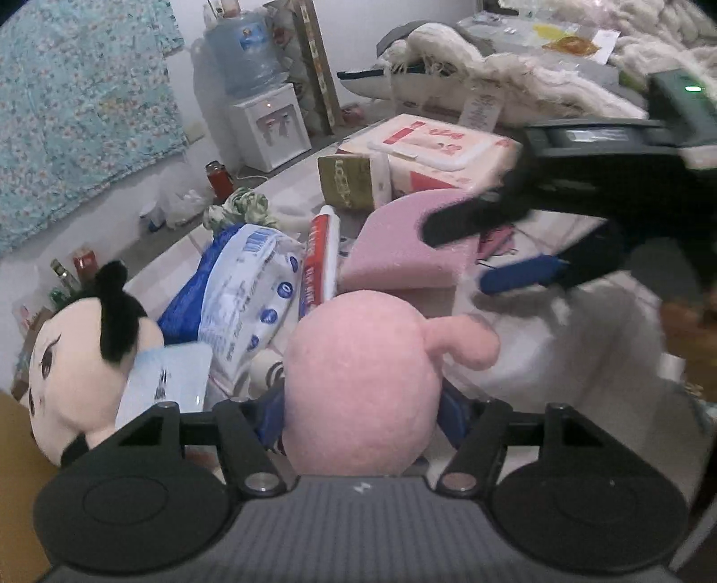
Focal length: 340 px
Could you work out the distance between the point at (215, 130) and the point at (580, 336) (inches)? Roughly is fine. 63
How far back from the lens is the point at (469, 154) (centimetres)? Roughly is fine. 27
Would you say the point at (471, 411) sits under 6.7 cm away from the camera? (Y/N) N
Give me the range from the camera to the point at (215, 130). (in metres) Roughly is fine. 1.28
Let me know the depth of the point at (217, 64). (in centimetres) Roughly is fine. 109
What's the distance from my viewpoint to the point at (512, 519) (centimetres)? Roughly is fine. 5
